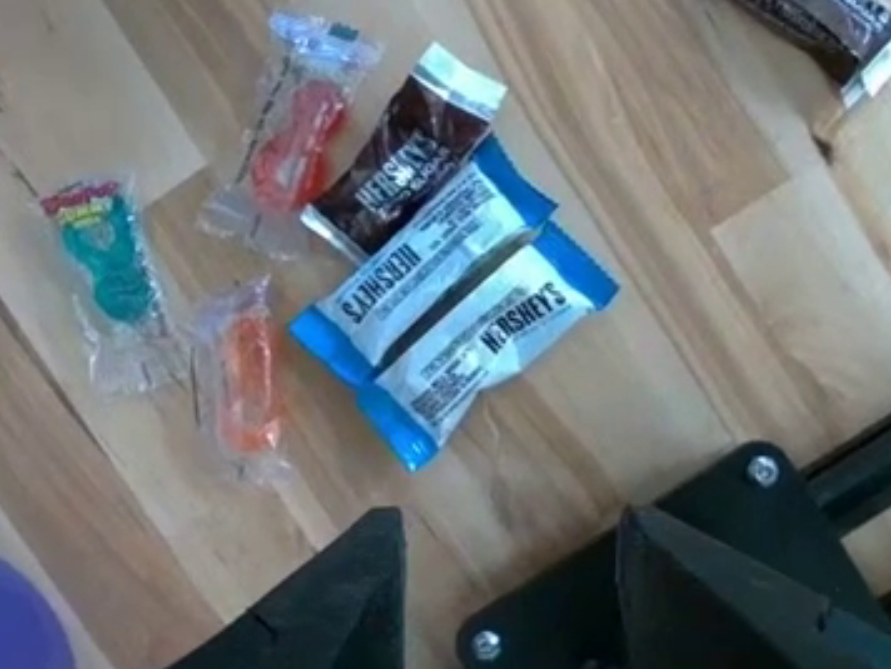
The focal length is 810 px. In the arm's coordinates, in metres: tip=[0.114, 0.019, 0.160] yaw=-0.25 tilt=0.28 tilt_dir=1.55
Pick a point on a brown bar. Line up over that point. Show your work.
Brown bar: pixel (409, 164)
Where the gripper would land: (509, 410)
Gap right in the image ~ -0.034 m
Gap up in the image ~ 0.082 m
Image right, in the arm's axes = (cos(yaw), sin(yaw)) = (cos(-0.25), sin(-0.25)) = (0.969, -0.247)
Image up, in the arm's axes = (-sin(yaw), cos(yaw)) = (0.247, 0.969)
Move = gap right * image right + gap up * image up = -0.034 * (0.969, -0.247) + 0.082 * (0.247, 0.969) = (-0.013, 0.088) m
Goal = tip + move = (0.114, 0.019) + (-0.013, 0.088) = (0.101, 0.107) m
Length of the move = sqrt((-0.013)**2 + 0.088**2) = 0.089 m
Lined up to begin with (within 0.02 m)? 0.089 >= 0.02, so no
